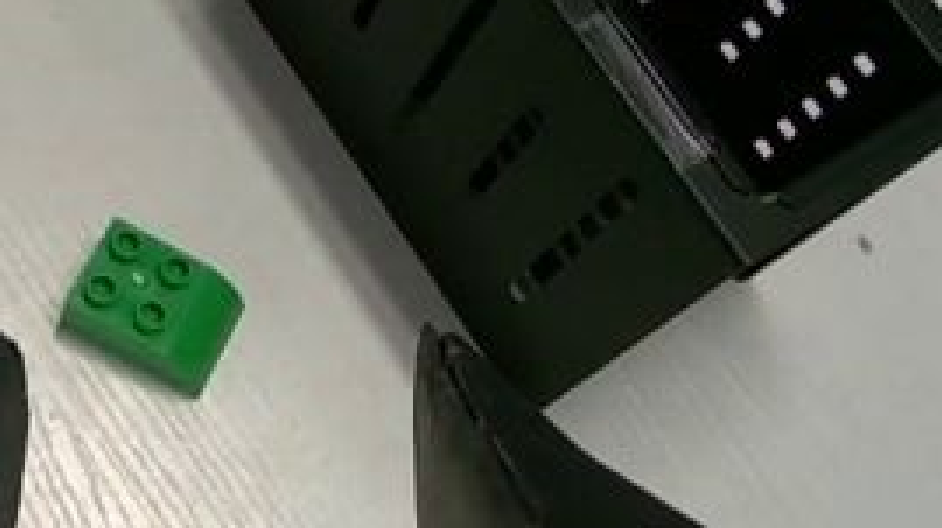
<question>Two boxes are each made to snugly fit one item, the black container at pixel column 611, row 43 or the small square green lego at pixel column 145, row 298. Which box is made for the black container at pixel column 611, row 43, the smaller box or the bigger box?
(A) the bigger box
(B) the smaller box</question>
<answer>(A)</answer>
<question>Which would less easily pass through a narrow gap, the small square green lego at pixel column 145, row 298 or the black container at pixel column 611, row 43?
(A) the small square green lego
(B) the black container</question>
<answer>(B)</answer>
